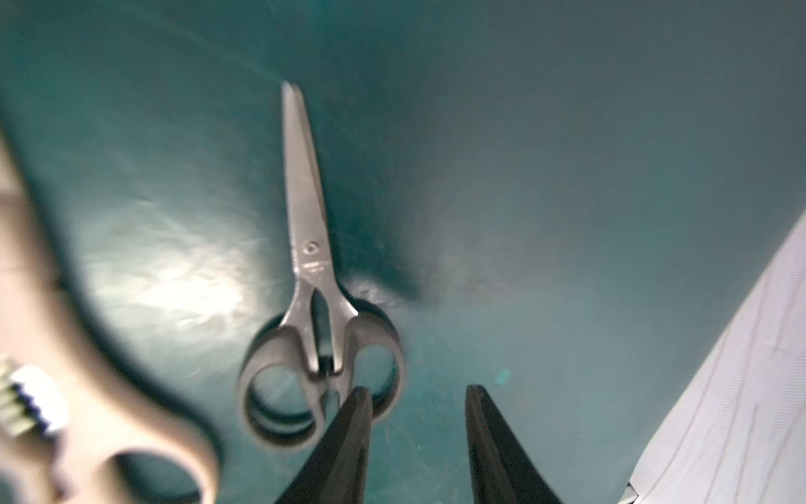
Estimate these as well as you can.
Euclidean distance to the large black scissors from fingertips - 2 in
